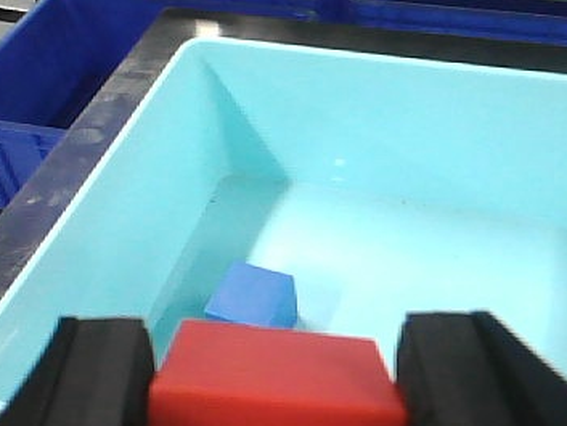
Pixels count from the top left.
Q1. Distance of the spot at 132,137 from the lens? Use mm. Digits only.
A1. 398

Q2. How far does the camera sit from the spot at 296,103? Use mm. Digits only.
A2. 448

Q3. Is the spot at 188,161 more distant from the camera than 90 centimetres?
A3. nope

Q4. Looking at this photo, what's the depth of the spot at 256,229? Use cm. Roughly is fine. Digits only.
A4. 47

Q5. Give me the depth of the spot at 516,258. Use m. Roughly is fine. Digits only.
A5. 0.43

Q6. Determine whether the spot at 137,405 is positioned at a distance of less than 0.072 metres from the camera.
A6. nope

